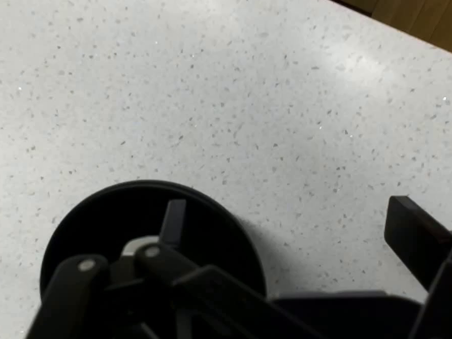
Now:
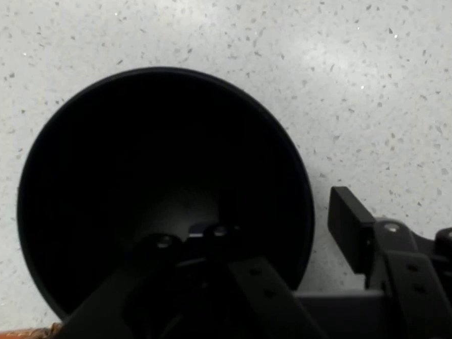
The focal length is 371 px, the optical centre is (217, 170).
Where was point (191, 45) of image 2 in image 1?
[182, 133]
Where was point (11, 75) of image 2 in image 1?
[33, 148]
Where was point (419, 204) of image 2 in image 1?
[363, 272]
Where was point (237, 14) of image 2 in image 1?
[221, 110]
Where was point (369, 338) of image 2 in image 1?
on the gripper
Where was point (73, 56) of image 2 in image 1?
[84, 136]
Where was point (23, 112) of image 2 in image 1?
[41, 178]
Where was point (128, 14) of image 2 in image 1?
[131, 104]
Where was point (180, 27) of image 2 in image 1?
[173, 117]
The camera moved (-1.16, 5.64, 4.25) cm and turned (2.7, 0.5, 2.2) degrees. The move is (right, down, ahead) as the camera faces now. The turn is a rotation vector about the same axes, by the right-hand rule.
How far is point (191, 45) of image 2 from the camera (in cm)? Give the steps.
In image 1: (182, 133)
Lens distortion: small
Corrected for the turn = (182, 133) rotated by (-2.7, -0.5, -2.2) degrees = (178, 152)
Parallax in y = 152 - 45 = 107 px
Pixels from centre = 152 - 170 = -18 px
Depth = (focal length * move down - pixels from centre * move ahead) / parallax = (371 * 5.64 - (-18) * 4.25) / 107 = (2092.44 - (-76.5)) / 107 = 2168.94 / 107 = 20.3 cm
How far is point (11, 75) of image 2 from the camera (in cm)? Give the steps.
In image 1: (33, 148)
Lens distortion: small
Corrected for the turn = (33, 148) rotated by (-2.7, -0.5, -2.2) degrees = (29, 173)
Parallax in y = 173 - 75 = 98 px
Pixels from centre = 173 - 170 = 3 px
Depth = (focal length * move down - pixels from centre * move ahead) / parallax = (371 * 5.64 - 3 * 4.25) / 98 = (2092.44 - 12.75) / 98 = 2079.69 / 98 = 21.2 cm
